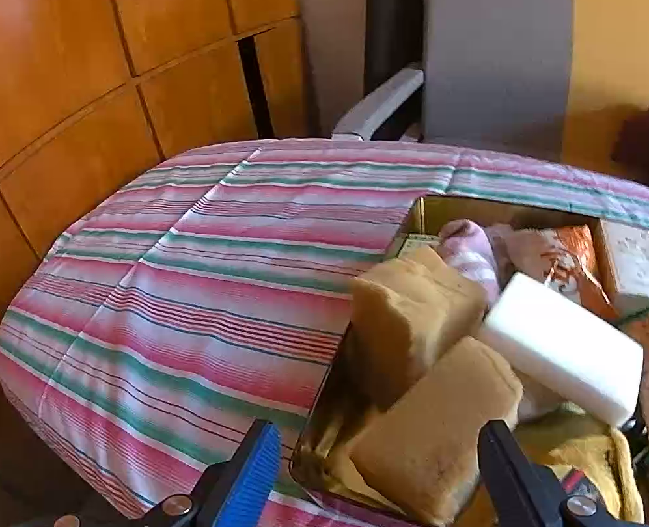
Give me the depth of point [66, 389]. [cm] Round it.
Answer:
32 cm
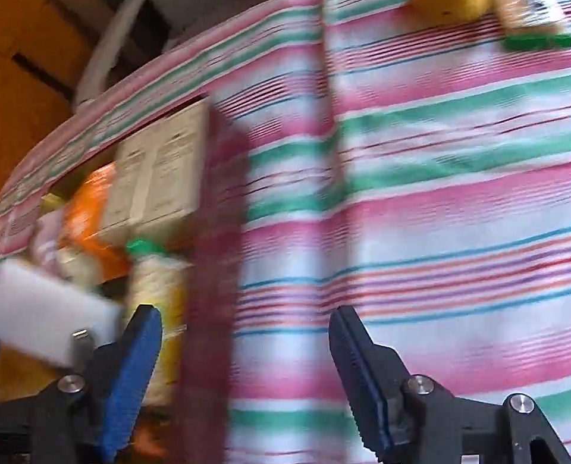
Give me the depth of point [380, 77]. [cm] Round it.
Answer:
24 cm
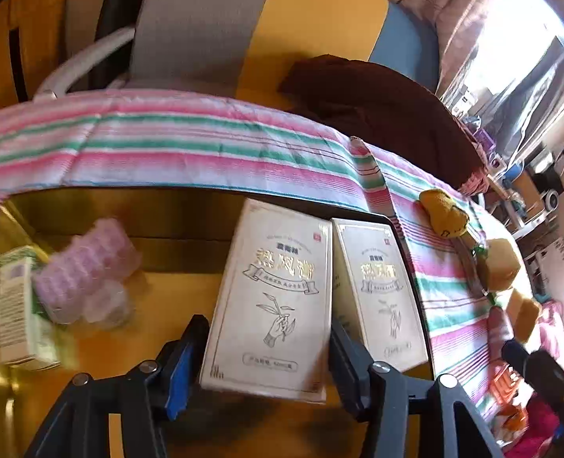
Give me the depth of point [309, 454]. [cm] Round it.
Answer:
11 cm
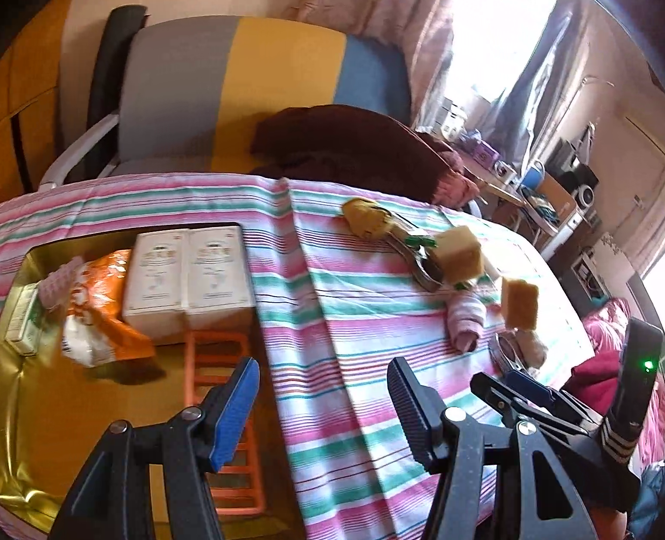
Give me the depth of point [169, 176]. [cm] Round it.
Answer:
36 cm
